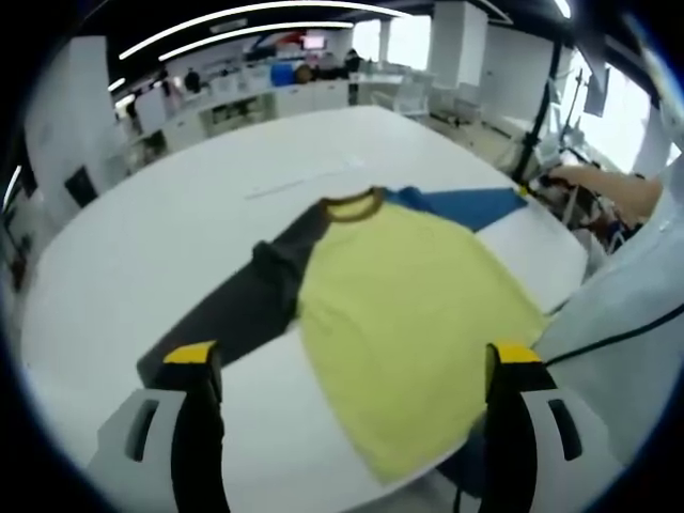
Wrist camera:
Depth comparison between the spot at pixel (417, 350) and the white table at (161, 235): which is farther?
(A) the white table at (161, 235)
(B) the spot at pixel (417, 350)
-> A
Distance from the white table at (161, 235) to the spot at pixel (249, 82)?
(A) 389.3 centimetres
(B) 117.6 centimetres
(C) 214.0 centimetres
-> C
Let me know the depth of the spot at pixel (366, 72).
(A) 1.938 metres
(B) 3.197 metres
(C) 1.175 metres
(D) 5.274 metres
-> B
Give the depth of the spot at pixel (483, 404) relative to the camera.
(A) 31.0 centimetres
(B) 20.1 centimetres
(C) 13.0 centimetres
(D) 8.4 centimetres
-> B
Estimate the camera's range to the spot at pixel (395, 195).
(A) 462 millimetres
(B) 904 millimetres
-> A
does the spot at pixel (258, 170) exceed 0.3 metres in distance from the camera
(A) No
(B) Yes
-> B
